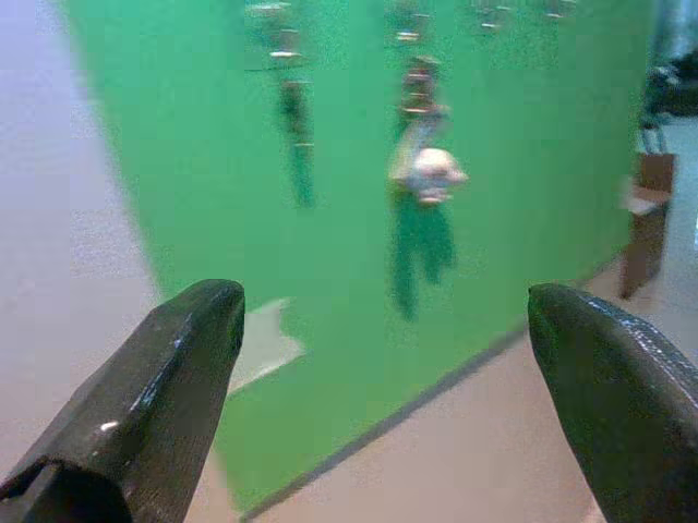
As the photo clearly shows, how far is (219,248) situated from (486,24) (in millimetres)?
240

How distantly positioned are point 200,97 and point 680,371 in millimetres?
203

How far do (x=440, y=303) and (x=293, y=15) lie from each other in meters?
0.227

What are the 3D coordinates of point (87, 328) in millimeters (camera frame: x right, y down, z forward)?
(-121, 31, 202)

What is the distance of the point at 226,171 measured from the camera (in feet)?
0.712

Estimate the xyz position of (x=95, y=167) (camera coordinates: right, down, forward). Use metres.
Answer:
(-0.109, -0.040, 0.188)

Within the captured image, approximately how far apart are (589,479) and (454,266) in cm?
27.6

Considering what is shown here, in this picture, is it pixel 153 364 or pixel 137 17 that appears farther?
pixel 137 17

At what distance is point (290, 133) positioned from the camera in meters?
0.232

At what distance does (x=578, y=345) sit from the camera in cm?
8.2

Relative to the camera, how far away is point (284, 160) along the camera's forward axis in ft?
0.766

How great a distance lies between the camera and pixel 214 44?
19.9cm

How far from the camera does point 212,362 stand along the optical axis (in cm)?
8.1

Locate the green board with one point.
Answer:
[361, 272]

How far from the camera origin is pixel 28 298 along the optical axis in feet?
0.607

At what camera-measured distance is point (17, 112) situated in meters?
0.168

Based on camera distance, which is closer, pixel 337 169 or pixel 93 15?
pixel 93 15

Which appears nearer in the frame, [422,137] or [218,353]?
[218,353]
